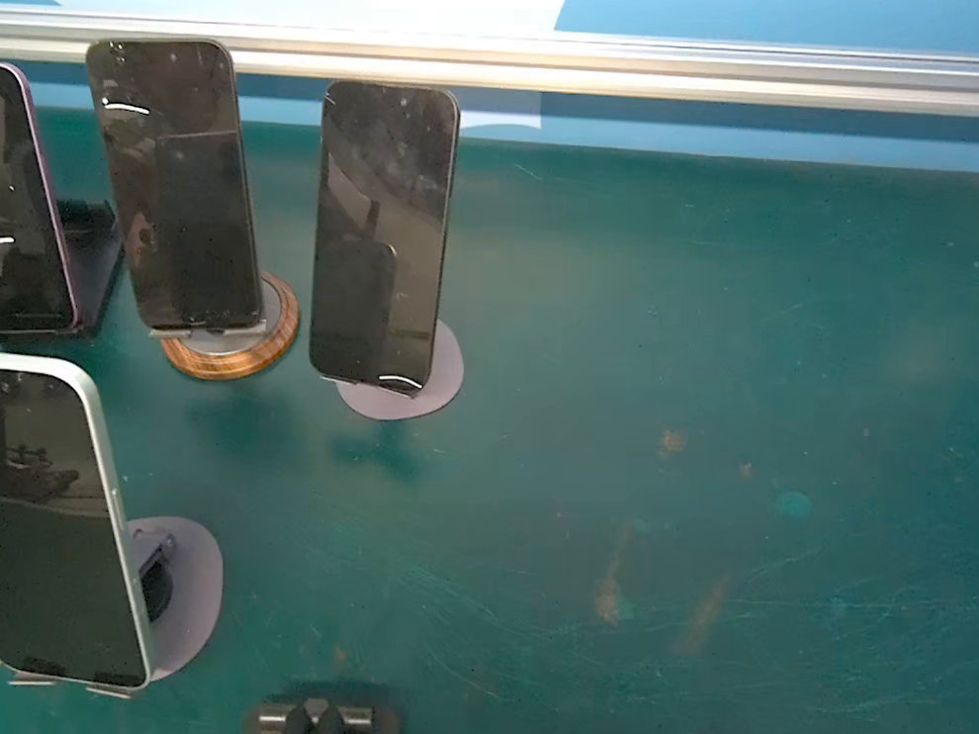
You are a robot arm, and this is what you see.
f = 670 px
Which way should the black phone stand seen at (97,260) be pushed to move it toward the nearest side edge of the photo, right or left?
Left

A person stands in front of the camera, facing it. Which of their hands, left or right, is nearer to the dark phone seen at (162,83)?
Right

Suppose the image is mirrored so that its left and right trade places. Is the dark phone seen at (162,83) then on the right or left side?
Right

